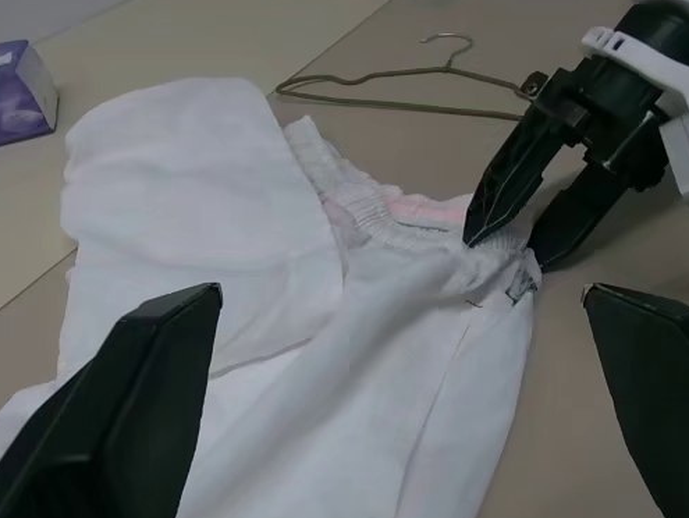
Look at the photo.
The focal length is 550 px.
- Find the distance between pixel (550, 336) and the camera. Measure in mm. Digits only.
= 258
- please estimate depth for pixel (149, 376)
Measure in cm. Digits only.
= 6.9
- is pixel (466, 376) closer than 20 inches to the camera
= Yes
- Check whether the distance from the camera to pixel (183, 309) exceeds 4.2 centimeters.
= Yes
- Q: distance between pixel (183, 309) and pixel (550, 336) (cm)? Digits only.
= 21.4
